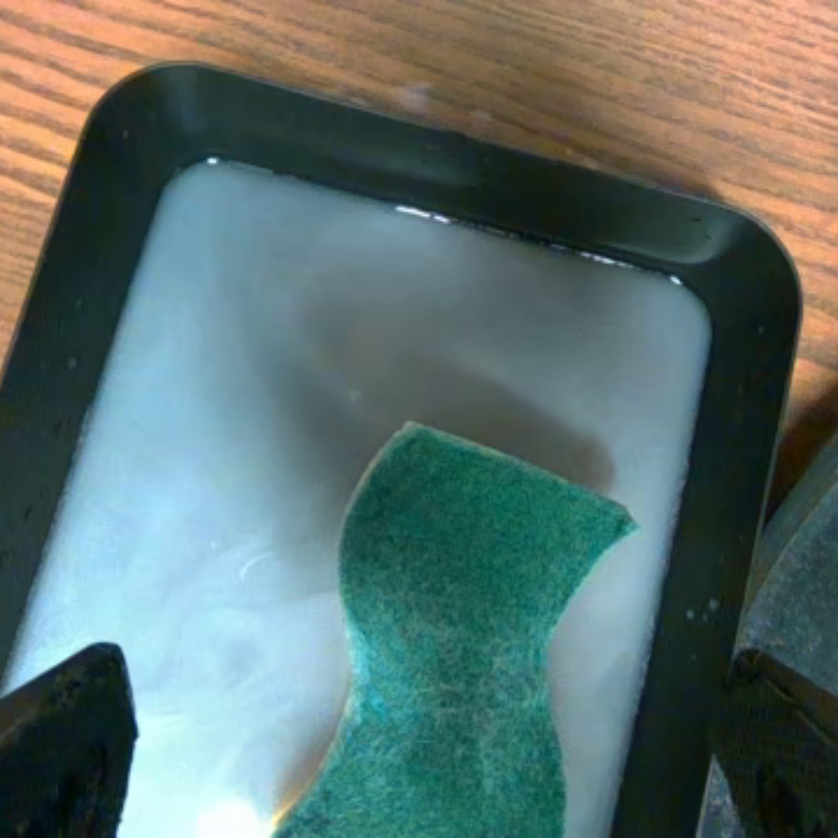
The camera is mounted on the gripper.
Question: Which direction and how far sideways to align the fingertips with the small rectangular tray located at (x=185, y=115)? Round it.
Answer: 7 centimeters left.

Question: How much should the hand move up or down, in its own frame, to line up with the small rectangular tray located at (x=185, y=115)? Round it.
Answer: 6 centimeters up.

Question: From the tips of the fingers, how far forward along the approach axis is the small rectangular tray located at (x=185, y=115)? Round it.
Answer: Around 15 centimeters.

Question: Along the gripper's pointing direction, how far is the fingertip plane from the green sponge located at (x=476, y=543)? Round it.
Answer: Around 8 centimeters.

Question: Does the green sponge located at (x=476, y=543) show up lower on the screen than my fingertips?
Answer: No.

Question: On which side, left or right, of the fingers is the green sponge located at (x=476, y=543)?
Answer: Right.

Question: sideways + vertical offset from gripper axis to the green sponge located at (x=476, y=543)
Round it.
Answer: 1 centimeter right, 4 centimeters down.

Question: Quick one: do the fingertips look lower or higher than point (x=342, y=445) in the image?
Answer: In the image, the fingertips appear lower than point (x=342, y=445).

